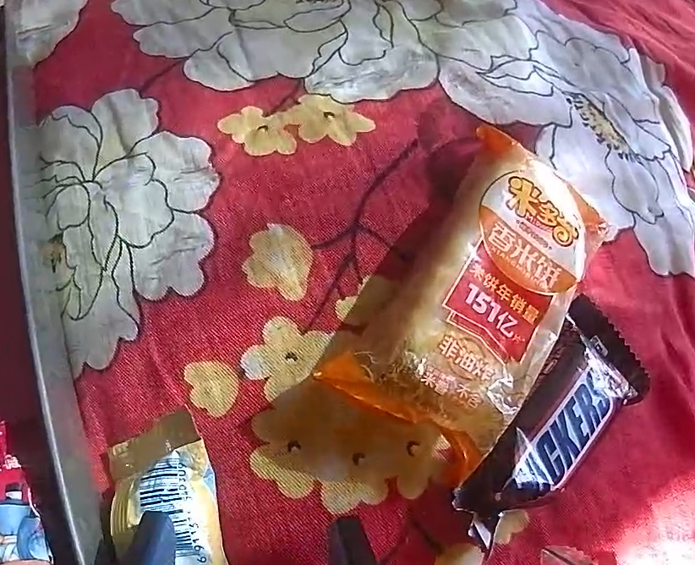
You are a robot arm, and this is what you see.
Question: Which one is less deep in the scene, the spot at 127,501 or the spot at 51,70?
Answer: the spot at 127,501

Question: Depth check: which is nearer the camera, the spot at 201,497 or the spot at 478,66?
Answer: the spot at 201,497

Question: Give me the range from the camera to the spot at 606,462. Report lengths in metres. Round it.
Answer: 0.15 m

Question: Need depth of the spot at 516,484 from the camera. Report lengths in metres. Round it.
Answer: 0.12 m

Question: How far off is the spot at 89,532 from whoever took this picture in metres? Round it.
Answer: 0.10 m

Question: Please compute the straight-line distance between the spot at 89,532 and the spot at 606,462. Report lengths in metres. Round it.
Answer: 0.15 m

